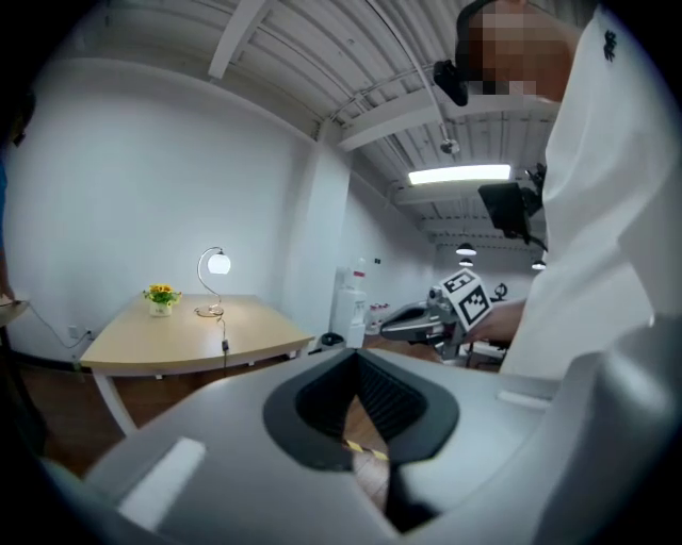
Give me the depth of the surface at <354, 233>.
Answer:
2.24 m
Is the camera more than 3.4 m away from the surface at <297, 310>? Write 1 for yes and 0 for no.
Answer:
0
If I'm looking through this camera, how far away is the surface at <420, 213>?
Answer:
3.81 m
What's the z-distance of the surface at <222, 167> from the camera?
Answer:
0.96 m
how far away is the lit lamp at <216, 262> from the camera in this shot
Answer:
0.77 m
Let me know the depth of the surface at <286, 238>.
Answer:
1.50 m
